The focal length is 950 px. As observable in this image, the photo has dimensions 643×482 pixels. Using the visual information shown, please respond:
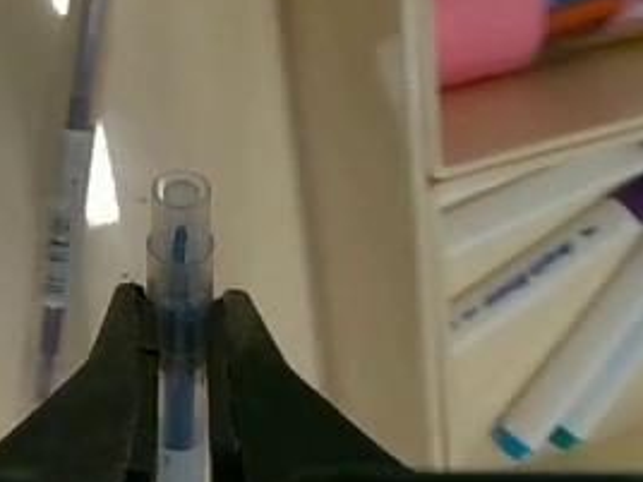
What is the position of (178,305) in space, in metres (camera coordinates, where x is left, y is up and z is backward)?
(0.020, -0.009, -0.132)

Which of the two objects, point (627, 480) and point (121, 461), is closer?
point (627, 480)

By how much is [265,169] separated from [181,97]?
31 mm

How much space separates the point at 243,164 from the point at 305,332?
56 millimetres

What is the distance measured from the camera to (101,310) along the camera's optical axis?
0.826ft

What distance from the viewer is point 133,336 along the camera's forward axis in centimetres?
12.2

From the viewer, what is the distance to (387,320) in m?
0.228

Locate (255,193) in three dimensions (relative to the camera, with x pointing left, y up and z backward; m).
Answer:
(0.018, 0.013, -0.255)

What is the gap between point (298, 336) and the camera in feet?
0.912

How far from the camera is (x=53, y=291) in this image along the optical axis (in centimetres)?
24.2

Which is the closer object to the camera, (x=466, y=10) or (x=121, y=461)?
(x=121, y=461)

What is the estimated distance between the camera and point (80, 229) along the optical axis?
23.9cm

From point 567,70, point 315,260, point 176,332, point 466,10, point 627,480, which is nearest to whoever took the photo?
point 627,480

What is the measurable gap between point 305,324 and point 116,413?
0.597ft

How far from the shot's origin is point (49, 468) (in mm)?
81

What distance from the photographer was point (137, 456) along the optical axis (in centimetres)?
9.4

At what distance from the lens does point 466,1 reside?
21.2 centimetres

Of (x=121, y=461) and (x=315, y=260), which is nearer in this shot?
(x=121, y=461)

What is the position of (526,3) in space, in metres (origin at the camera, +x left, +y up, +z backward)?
(-0.046, 0.054, -0.217)

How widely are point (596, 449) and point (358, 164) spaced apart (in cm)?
16.6

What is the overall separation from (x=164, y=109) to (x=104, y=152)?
0.062 feet

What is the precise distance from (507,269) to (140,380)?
199 mm

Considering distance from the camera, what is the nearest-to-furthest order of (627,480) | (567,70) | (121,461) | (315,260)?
(627,480), (121,461), (567,70), (315,260)
